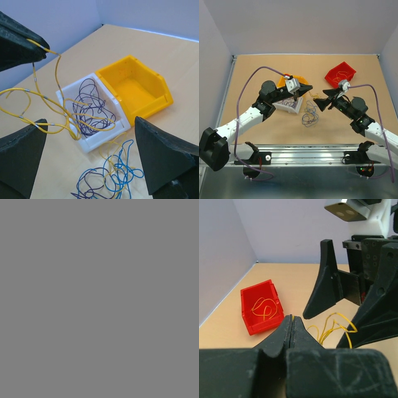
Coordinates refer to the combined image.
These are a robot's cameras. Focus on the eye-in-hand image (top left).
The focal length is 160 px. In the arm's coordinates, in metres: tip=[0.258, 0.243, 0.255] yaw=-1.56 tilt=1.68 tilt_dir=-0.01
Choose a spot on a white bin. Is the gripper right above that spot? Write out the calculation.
White bin: at (104, 137)
Where the gripper would land: (126, 197)
Gap right in the picture ≈ -0.029 m
Gap up in the picture ≈ 0.113 m
Picture right, in the arm's axes = (cos(yaw), sin(yaw)) = (cos(-1.56), sin(-1.56)) = (0.011, -1.000)
Picture up, in the arm's axes = (-sin(yaw), cos(yaw)) = (1.000, 0.011)
Move = gap right · picture right + gap up · picture up = -0.029 · (0.011, -1.000) + 0.113 · (1.000, 0.011) = (0.113, 0.030) m
Goal = tip + move = (0.258, 0.243) + (0.113, 0.030) = (0.371, 0.273) m
Distance to move = √(0.113² + 0.030²) = 0.117 m
Lined up (within 0.02 m)? 0.117 ≥ 0.02, so no
